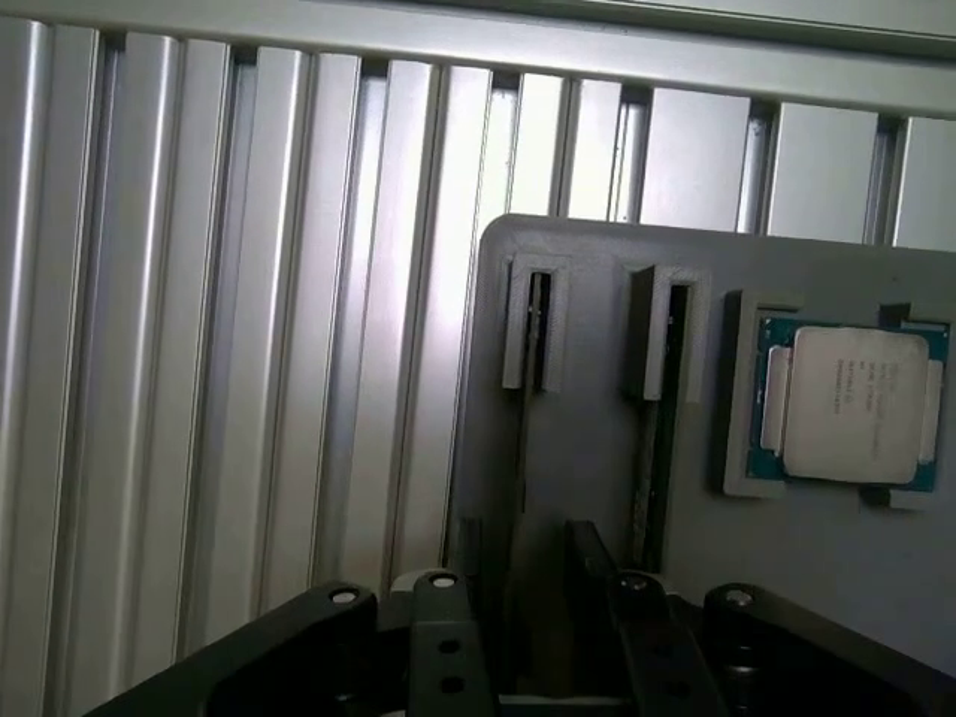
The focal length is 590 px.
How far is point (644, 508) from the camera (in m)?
0.162
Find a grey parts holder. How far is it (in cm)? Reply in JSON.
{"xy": [599, 284], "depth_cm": 17.3}
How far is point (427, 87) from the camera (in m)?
0.180
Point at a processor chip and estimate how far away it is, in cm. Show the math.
Pixel: (850, 404)
Opposite edges: (754, 395), (939, 409)
Size in the image = sqrt((939 - 754)^2 + (409 - 395)^2) = 186 px
True size ≈ 5.2 cm
Depth = focal length * true size / size in the image = 590 * 5.2 / 186 = 16.5 cm
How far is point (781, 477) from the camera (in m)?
0.164
